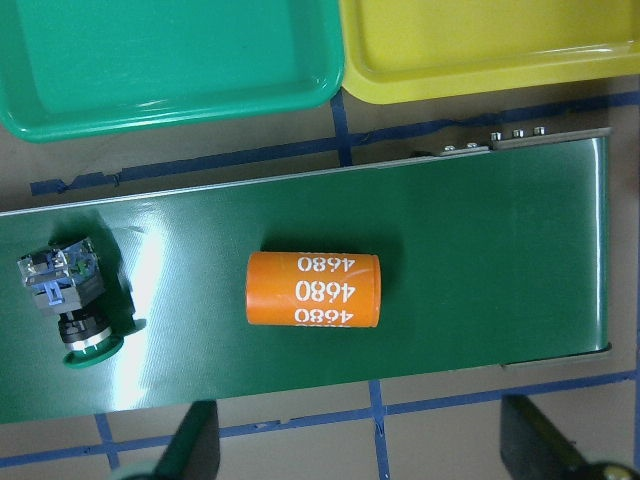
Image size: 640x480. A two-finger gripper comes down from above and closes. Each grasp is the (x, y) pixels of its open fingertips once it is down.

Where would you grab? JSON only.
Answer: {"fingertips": [[32, 314], [122, 273]]}

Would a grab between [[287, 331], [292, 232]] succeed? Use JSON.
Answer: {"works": true}

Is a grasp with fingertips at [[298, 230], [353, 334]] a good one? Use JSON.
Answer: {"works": true}

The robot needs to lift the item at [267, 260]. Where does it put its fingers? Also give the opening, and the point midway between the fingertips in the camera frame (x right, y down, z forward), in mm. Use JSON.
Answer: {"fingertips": [[313, 330], [314, 233]], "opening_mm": 67, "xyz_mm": [-5, 28, 305]}

